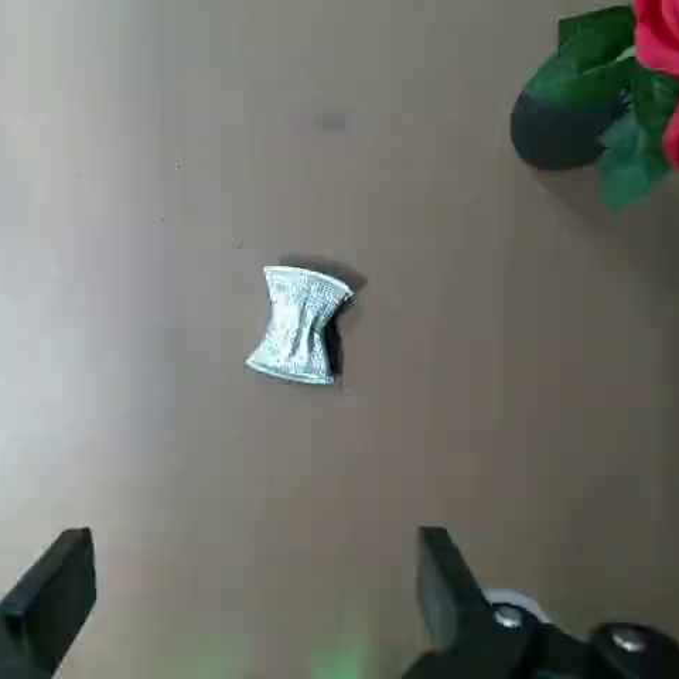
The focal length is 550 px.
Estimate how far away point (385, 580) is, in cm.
64.2
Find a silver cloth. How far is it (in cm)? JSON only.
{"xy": [306, 297], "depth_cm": 56.0}
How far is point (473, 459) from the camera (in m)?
0.613
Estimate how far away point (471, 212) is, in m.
0.564
